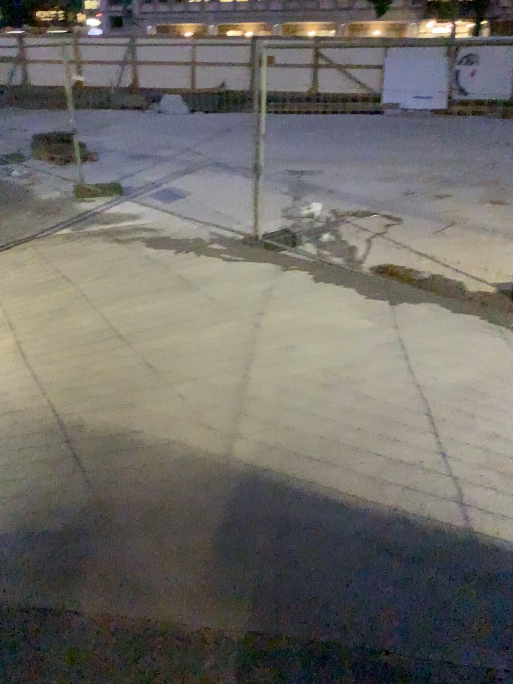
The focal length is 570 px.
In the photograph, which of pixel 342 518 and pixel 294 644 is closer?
pixel 294 644

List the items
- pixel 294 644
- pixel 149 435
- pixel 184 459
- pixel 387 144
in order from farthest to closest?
1. pixel 387 144
2. pixel 149 435
3. pixel 184 459
4. pixel 294 644

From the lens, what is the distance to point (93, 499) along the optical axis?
2131 millimetres

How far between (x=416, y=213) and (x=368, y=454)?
2.59 meters

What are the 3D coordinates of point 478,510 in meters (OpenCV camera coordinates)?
(0.82, 0.64, 2.07)

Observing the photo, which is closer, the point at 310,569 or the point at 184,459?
the point at 310,569

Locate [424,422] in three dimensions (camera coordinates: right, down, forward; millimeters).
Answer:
(796, 412, 2662)

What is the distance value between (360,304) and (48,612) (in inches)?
121

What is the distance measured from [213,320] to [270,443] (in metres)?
1.56

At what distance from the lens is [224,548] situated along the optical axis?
6.24ft

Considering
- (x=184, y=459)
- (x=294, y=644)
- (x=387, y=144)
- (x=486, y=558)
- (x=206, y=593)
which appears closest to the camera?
(x=294, y=644)

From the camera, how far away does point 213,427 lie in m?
2.62

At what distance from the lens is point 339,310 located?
4.08 meters

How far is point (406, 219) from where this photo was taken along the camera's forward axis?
4504 millimetres

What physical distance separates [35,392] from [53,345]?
664mm

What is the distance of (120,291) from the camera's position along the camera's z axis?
4.52m

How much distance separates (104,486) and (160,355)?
1.27 m

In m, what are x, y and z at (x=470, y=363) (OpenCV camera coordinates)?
(1.23, 0.17, 3.24)

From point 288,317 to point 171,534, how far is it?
221 cm

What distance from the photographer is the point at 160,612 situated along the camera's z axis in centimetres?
165

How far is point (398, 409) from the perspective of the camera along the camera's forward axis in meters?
2.78

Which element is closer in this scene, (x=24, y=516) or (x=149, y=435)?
(x=24, y=516)

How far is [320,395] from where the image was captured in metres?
2.91
